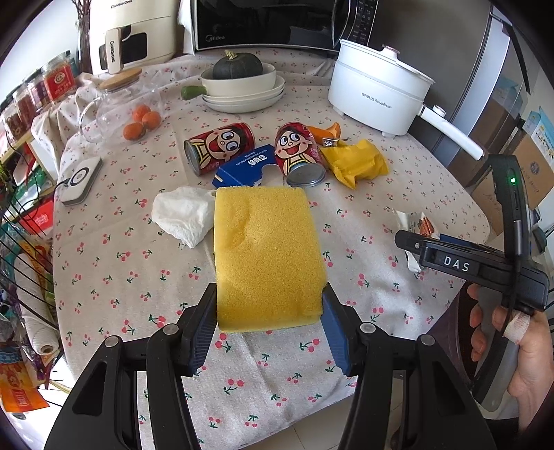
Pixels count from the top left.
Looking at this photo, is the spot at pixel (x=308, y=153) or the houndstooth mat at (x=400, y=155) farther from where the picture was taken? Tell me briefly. The camera can't see the houndstooth mat from here.
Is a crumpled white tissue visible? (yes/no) Yes
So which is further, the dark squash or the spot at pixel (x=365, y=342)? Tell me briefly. Probably the dark squash.
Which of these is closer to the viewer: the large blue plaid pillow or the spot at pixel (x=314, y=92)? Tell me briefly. I don't see the large blue plaid pillow anywhere in the frame.
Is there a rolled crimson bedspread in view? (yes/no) No
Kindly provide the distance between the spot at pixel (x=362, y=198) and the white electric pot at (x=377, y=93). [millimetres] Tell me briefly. ~243mm
